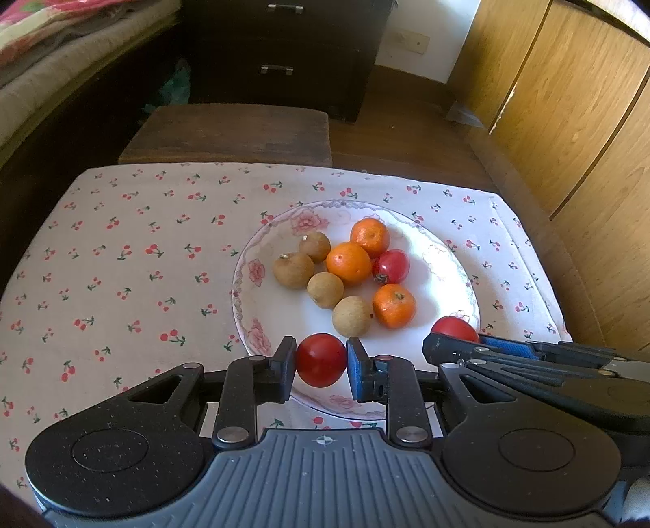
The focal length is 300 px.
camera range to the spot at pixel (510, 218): 35 cm
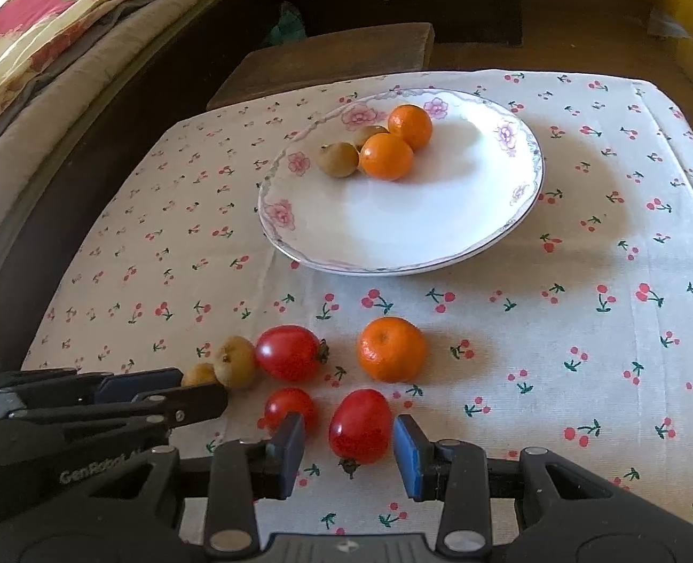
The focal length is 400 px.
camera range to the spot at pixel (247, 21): 69 cm
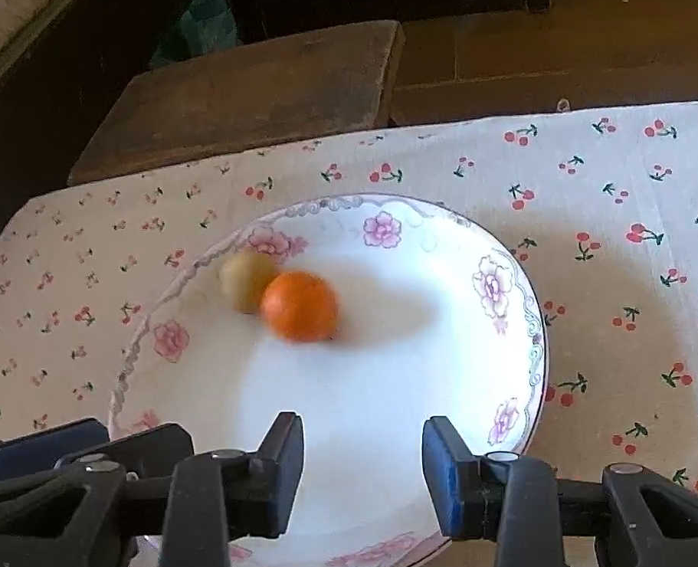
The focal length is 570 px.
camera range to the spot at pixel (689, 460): 18 cm
